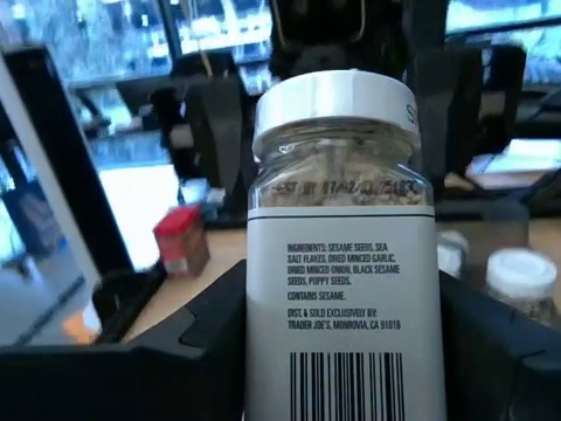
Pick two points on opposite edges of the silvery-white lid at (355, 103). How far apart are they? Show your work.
Actual span ≈ 4.0 cm
Opposite edges: (256, 117), (414, 96)
Apparent span = √((414 − 256)² + (117 − 96)²) = 159 px
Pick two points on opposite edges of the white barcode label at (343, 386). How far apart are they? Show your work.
Actual span ≈ 2.3 cm
Opposite edges: (290, 386), (403, 386)
Apparent span = 403 − 290 = 113 px
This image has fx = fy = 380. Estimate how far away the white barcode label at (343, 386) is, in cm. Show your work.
Distance = focal length × actual span / apparent span = 380 × 2.3 / 113 = 7.7 cm
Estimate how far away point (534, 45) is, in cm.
293.2
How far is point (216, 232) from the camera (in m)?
0.618
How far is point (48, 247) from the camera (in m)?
2.493
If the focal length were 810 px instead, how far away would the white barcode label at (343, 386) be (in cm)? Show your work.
Distance = focal length × actual span / apparent span = 810 × 2.3 / 113 = 16.5 cm
